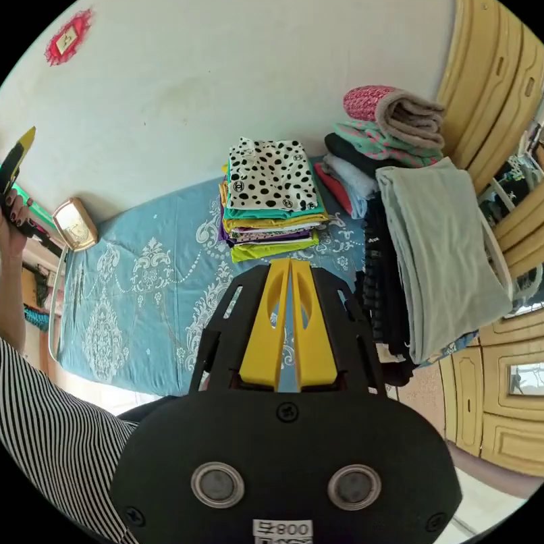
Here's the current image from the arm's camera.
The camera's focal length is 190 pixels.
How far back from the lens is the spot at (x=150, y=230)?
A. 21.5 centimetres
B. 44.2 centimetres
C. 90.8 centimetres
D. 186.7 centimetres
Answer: C
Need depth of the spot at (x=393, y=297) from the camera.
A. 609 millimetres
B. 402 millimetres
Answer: B
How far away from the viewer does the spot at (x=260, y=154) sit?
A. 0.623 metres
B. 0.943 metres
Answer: A
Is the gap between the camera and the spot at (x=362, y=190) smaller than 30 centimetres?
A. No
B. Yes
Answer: A
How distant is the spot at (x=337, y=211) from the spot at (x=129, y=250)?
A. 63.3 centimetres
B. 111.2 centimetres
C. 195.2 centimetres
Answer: B
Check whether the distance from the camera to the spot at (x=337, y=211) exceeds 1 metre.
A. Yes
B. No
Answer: B
